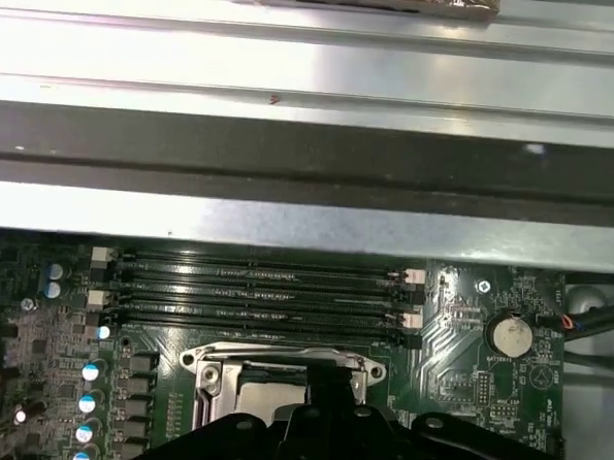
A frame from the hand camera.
the surface at (520,319) depth estimate ... 20.4 cm
farther of the surface at (421,395) and the surface at (74,26) ... The surface at (74,26)
distance camera to the surface at (540,12) ... 24.9 cm
the surface at (502,336) range from camera ... 20.3 cm
spatial distance the surface at (74,26) to the surface at (502,336) ... 29.4 cm
